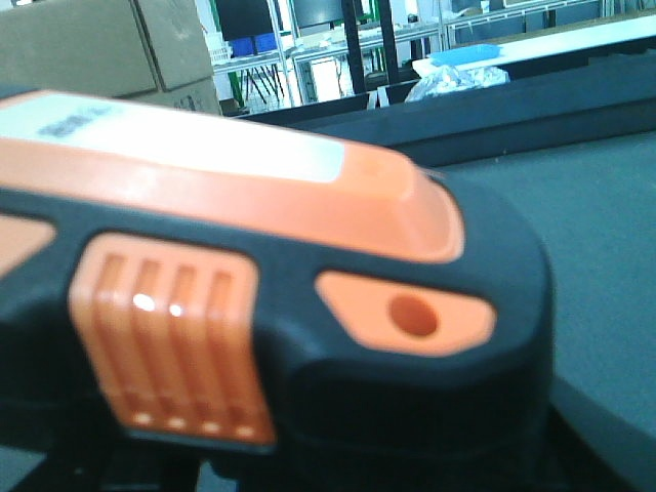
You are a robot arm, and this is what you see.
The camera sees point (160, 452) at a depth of 0.07 m.
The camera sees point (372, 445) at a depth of 0.07 m.
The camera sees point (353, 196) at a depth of 0.07 m.
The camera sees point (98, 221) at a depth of 0.06 m.
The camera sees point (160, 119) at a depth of 0.09 m.
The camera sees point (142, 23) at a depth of 0.68 m.
